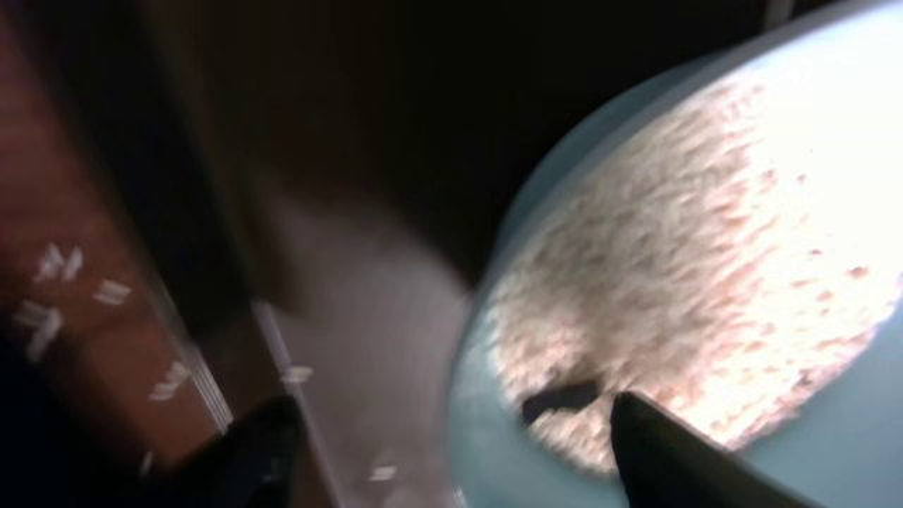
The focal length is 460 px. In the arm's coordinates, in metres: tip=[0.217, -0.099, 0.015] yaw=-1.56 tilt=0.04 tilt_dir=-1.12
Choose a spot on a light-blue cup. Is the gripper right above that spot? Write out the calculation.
Light-blue cup: at (833, 456)
Where the gripper would land: (448, 349)
Gap right in the picture ≈ 0.098 m
Gap up in the picture ≈ -0.024 m
Picture right, in the arm's axes = (cos(yaw), sin(yaw)) = (cos(-1.56), sin(-1.56)) = (0.011, -1.000)
Picture up, in the arm's axes = (-sin(yaw), cos(yaw)) = (1.000, 0.011)
Move = gap right * picture right + gap up * picture up = 0.098 * (0.011, -1.000) + (-0.024) * (1.000, 0.011) = (-0.023, -0.098) m
New position = tip + move = (0.217, -0.099) + (-0.023, -0.098) = (0.194, -0.197) m
Length of the move = sqrt((-0.023)^2 + (-0.098)^2) = 0.101 m
Lined up (within 0.02 m)? 0.101 >= 0.02, so no
